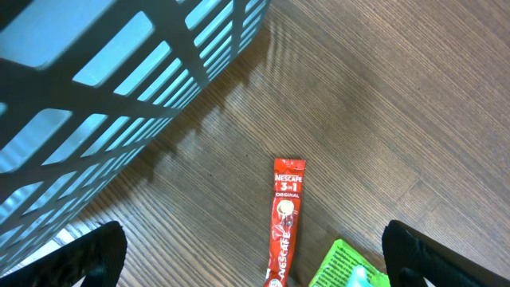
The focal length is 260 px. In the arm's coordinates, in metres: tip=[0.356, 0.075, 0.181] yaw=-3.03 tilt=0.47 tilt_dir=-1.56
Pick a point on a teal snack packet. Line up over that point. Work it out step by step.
Teal snack packet: pixel (343, 260)
Spot straight below the gripper: (246, 175)
Gap right in the image ≈ 0.106 m
Gap up in the image ≈ -0.091 m
Image right, in the arm's axes = (cos(yaw), sin(yaw)) = (cos(-3.03), sin(-3.03)) = (-0.994, -0.111)
Image up, in the arm's axes = (-sin(yaw), cos(yaw)) = (0.111, -0.994)
Move = gap right × image right + gap up × image up = 0.106 × (-0.994, -0.111) + (-0.091) × (0.111, -0.994) = (-0.115, 0.079) m
Goal = tip + move = (0.356, 0.075) + (-0.115, 0.079) = (0.241, 0.154) m
Length of the move = √((-0.115)² + 0.079²) = 0.140 m
Already lined up (within 0.02 m)? 0.140 ≥ 0.02, so no
